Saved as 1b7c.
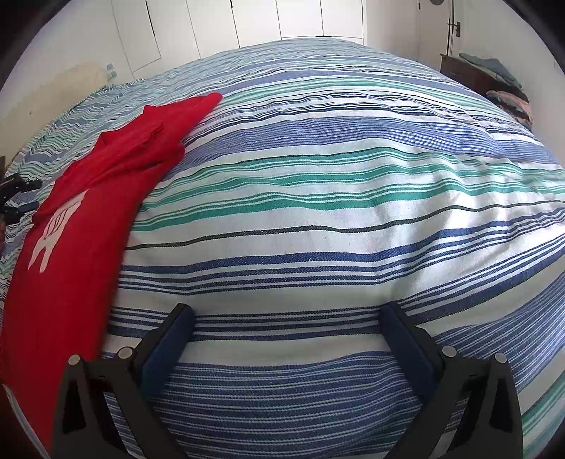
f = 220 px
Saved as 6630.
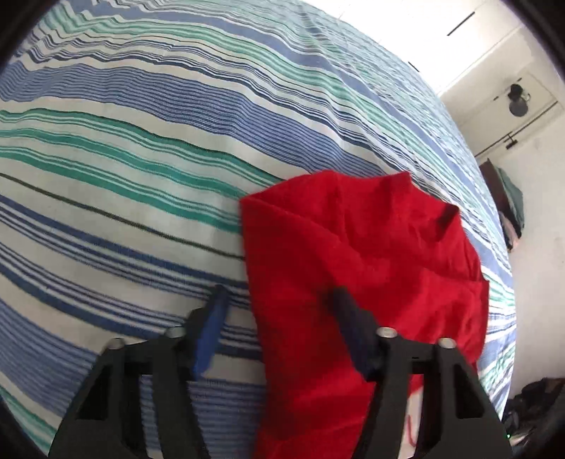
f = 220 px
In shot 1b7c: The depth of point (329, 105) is 19.4 centimeters.
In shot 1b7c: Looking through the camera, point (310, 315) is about 9.2 centimeters away.
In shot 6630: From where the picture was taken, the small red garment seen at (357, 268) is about 13.6 centimeters away.
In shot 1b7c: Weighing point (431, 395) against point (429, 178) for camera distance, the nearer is point (431, 395).
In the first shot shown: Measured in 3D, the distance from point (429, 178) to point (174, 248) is 16.5 centimeters.
